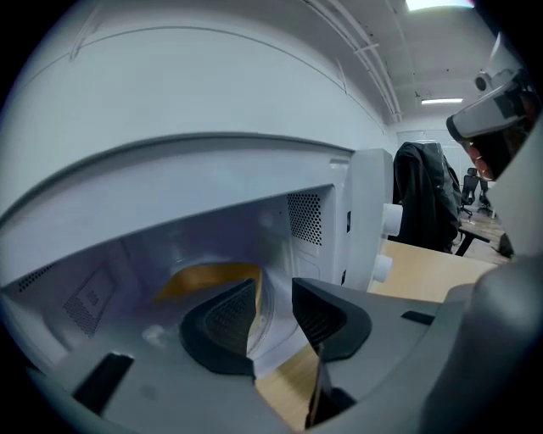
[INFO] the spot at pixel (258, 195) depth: 0.07 meters.
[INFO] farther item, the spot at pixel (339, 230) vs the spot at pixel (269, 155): The spot at pixel (339, 230).
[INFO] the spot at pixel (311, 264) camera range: 0.16 meters.
